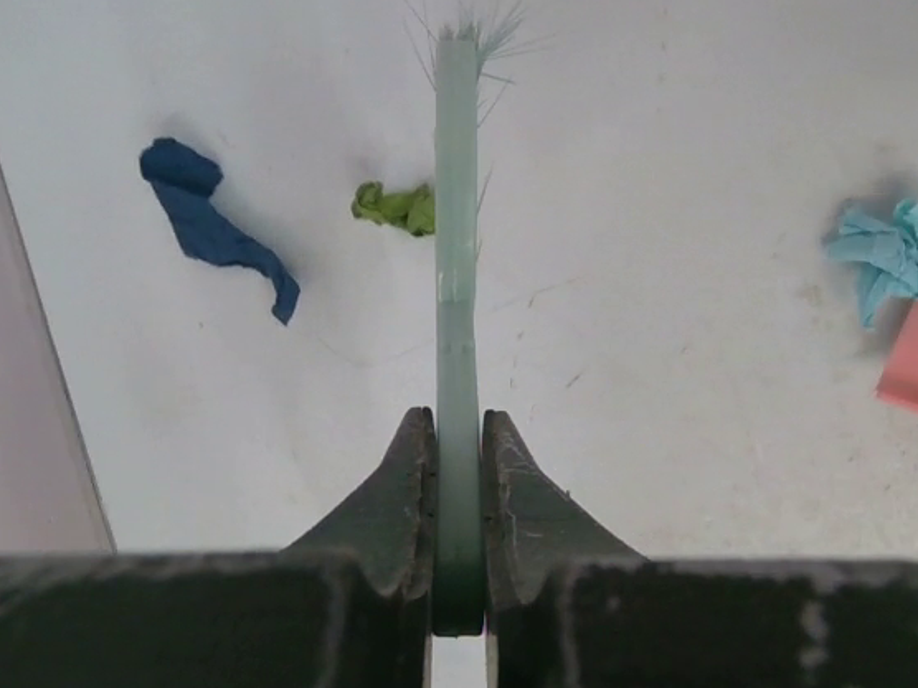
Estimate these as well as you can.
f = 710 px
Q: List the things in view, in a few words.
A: Brush, gripper, crumpled blue, green and turquoise scraps, pink object
Q: Left or right of the claw is the scraps seen at (212,226)?
A: Left.
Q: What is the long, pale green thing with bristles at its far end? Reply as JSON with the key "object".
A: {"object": "brush"}
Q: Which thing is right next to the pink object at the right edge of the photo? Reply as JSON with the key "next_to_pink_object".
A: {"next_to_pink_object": "crumpled light blue scrap"}
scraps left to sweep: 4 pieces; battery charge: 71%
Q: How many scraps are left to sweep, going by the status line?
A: There are 4 pieces left to sweep.
